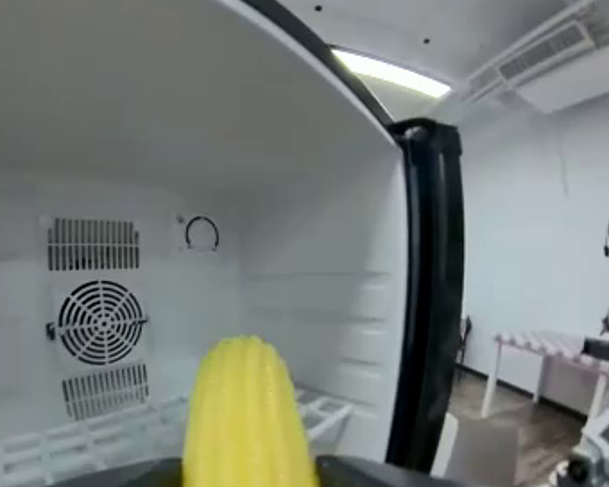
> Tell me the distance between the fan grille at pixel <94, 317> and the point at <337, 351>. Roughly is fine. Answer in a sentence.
The point at <337, 351> lies at a distance from the fan grille at pixel <94, 317> of about 10 in.
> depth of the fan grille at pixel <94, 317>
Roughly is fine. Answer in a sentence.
The fan grille at pixel <94, 317> lies at roughly 8 in from the camera.
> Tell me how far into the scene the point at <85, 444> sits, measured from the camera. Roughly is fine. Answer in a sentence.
The distance from the camera to the point at <85, 444> is 5 in.
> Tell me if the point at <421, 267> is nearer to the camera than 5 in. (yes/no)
no
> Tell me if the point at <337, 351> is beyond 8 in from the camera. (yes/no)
yes
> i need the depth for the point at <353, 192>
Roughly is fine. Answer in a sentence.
From the lens, the point at <353, 192> is about 11 in away.
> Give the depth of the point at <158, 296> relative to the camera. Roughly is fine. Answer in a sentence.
The distance from the camera to the point at <158, 296> is 10 in.
